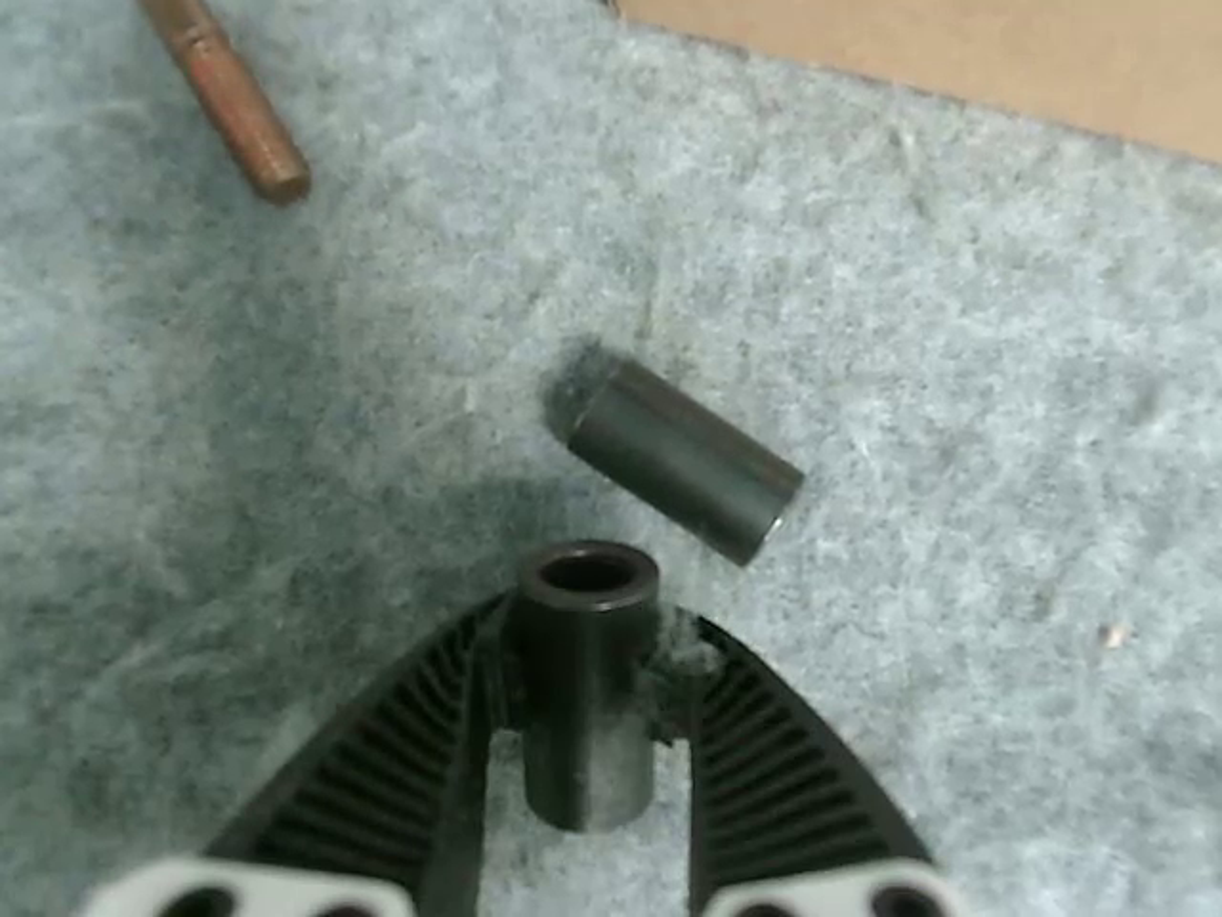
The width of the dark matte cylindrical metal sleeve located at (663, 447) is 0.016 metres.
